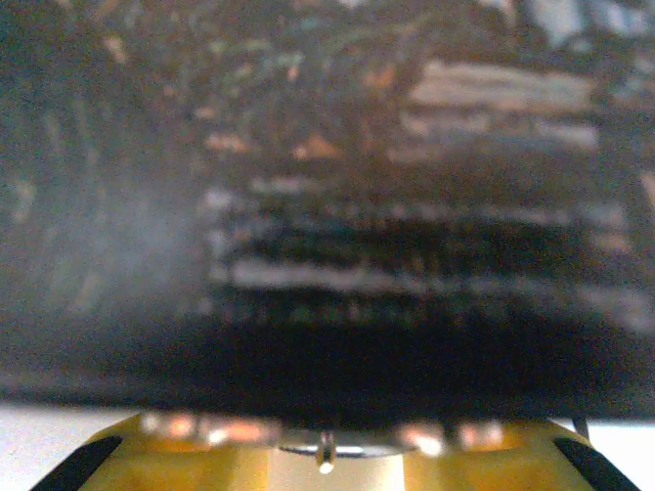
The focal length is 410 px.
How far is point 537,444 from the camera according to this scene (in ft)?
0.204

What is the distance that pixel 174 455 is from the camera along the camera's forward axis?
0.199 feet

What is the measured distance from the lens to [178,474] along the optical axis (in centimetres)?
5.9

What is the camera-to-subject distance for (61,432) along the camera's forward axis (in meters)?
0.110

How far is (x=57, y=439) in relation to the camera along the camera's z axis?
110 millimetres

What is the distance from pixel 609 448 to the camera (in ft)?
0.356

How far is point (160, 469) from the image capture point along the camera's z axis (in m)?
0.058

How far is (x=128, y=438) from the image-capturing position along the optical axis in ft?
0.209

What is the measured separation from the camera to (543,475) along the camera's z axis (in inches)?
2.17
